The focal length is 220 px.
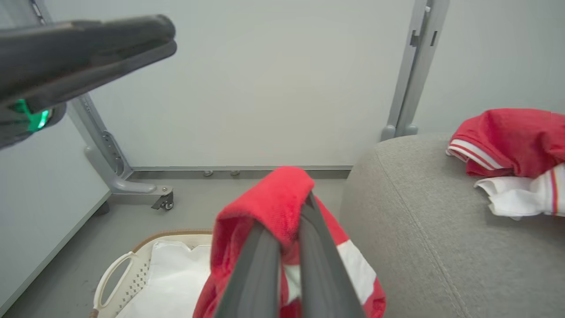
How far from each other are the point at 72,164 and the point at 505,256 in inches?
35.56

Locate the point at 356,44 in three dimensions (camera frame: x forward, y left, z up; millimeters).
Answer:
(554, -193, 295)

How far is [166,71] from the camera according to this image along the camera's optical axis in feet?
2.02

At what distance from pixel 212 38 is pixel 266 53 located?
145 millimetres

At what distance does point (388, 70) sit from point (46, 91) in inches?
26.43

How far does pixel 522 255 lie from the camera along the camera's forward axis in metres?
0.20

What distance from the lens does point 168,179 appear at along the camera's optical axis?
880 millimetres

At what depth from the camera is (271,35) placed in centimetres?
55.1

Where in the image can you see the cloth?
[265, 202]

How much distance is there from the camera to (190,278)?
48.8 centimetres

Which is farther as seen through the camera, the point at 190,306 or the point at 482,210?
the point at 190,306

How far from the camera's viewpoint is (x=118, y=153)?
782 mm

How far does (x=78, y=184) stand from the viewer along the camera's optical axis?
1.991ft

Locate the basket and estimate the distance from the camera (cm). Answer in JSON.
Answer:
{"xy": [127, 274], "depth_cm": 43.6}

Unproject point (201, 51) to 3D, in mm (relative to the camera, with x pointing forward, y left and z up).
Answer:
(580, 219, 292)

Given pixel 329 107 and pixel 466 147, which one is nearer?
pixel 466 147

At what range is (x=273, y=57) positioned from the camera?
582 millimetres

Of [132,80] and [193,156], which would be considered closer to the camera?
[132,80]

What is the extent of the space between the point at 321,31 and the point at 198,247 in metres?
0.60
